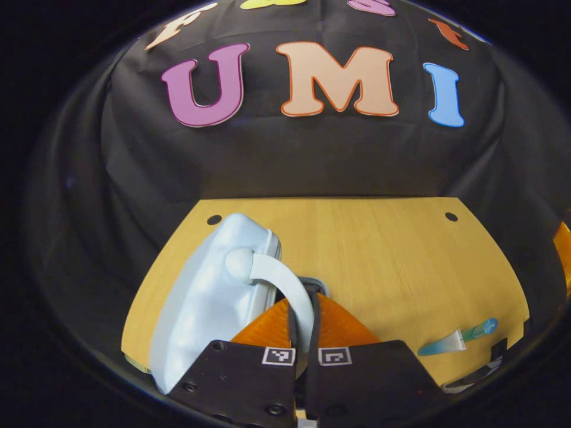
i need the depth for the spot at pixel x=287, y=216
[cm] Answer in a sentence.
From the viewpoint of this photo, the spot at pixel x=287, y=216 is 59.1 centimeters away.
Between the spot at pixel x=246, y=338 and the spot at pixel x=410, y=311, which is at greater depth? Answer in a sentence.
Comparing the spot at pixel x=410, y=311 and the spot at pixel x=246, y=338, the more distant object is the spot at pixel x=410, y=311.
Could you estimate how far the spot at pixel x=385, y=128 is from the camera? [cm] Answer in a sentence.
The estimated depth of the spot at pixel x=385, y=128 from the camera is 46.2 centimeters.
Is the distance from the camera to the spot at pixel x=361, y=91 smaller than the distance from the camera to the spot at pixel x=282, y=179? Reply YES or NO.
YES
